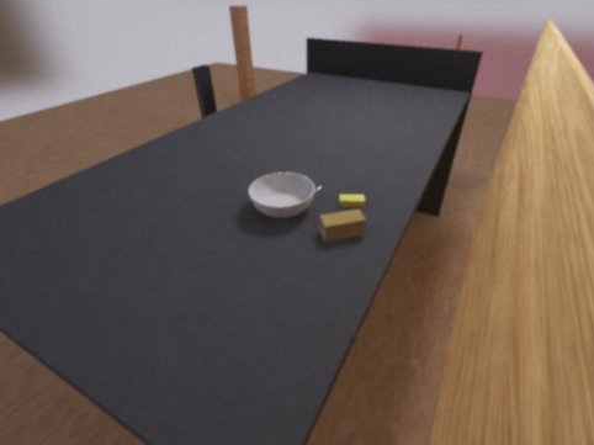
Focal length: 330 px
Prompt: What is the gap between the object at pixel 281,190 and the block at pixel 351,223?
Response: 54 mm

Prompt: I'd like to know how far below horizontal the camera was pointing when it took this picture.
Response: 37 degrees

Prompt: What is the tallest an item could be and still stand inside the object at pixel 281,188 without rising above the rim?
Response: 51 mm

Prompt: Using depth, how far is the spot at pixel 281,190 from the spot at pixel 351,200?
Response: 201 mm

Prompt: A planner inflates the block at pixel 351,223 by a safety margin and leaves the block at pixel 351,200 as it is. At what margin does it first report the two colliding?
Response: 75 mm

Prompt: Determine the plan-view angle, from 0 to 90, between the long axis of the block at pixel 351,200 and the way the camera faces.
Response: 86 degrees

